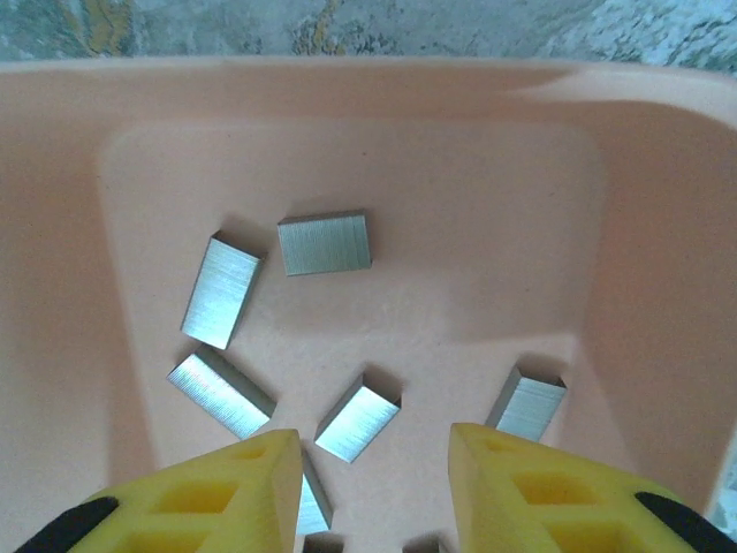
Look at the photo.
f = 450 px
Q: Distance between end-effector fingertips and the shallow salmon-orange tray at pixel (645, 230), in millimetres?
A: 68 millimetres
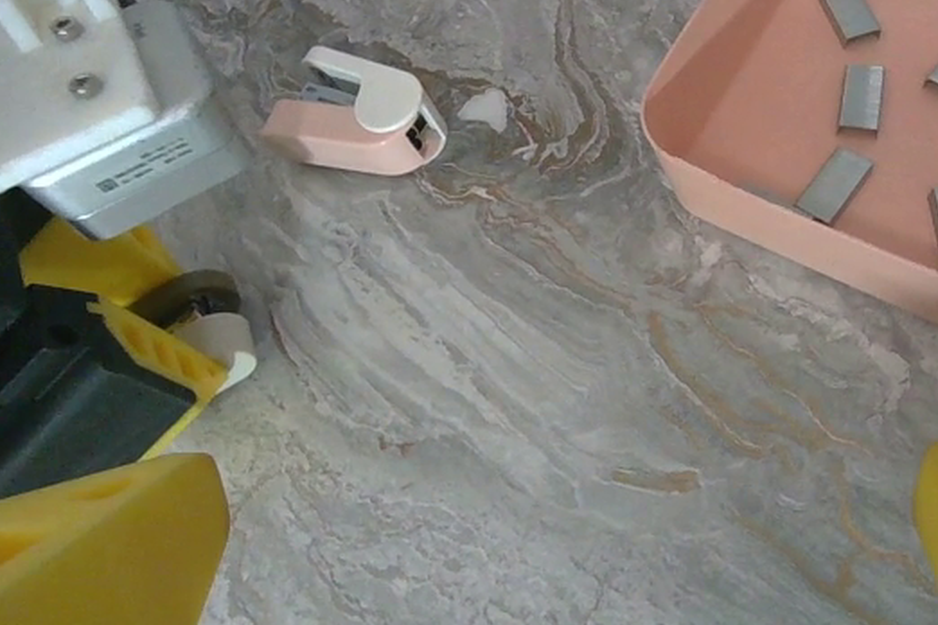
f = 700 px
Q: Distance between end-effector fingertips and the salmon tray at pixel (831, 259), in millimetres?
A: 127 millimetres
